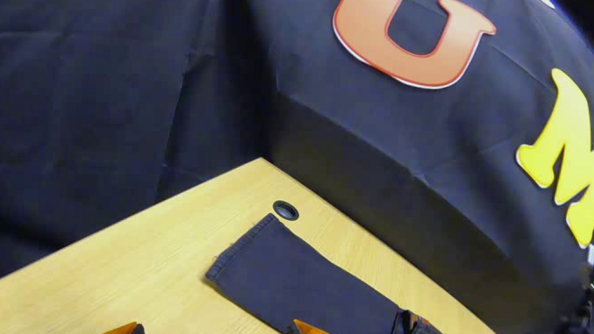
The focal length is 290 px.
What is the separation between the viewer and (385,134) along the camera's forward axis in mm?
539

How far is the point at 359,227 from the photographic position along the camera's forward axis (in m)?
0.623

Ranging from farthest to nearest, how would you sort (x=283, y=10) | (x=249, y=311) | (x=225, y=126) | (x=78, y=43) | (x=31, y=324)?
(x=225, y=126) → (x=283, y=10) → (x=78, y=43) → (x=249, y=311) → (x=31, y=324)

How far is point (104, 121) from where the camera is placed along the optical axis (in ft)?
1.696

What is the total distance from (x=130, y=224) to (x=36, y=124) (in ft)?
1.218

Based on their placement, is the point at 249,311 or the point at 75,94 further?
the point at 75,94

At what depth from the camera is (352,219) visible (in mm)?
639

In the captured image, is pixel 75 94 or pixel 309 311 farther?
pixel 75 94

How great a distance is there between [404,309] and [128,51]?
77.9 cm

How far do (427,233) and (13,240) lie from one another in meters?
1.058

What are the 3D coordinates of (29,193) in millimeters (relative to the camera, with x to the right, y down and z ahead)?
(-605, 39, 447)

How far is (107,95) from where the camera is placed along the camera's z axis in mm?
492

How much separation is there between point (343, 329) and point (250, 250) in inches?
7.35

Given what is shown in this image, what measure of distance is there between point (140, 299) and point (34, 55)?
527 mm

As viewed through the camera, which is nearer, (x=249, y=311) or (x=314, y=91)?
(x=249, y=311)

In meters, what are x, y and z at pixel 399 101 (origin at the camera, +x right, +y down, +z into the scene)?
(0.199, -0.146, 0.515)

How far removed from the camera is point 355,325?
35.1 centimetres

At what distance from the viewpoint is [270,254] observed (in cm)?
39.5

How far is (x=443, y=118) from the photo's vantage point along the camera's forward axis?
0.491 meters

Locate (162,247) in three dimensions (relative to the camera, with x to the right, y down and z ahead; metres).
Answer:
(-0.165, 0.111, 0.312)

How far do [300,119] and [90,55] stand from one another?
454 millimetres

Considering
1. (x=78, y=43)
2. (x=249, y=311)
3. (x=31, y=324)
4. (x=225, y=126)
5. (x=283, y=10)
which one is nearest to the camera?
(x=31, y=324)

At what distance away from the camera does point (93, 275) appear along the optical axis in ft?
0.734
